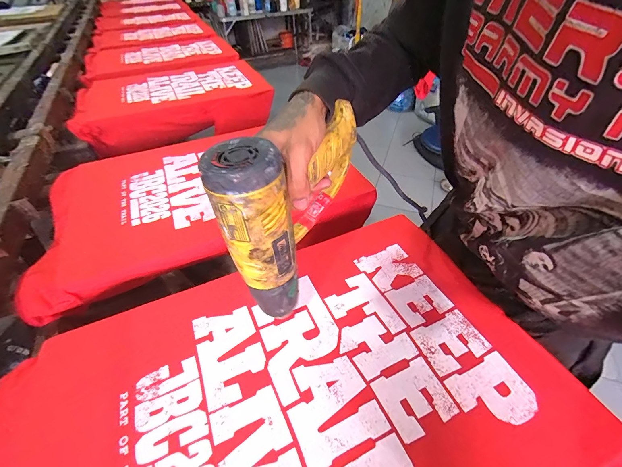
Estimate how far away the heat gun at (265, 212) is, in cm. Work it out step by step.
Edge pixels: (229, 140), (290, 314)
Actual size ≈ 21.1 cm
Size in pixels = √((290 - 229)² + (314 - 140)²) = 184 px
Focal length ≈ 290 px
Depth = focal length · actual size / size in pixels = 290 · 21.1 / 184 = 33.3 cm
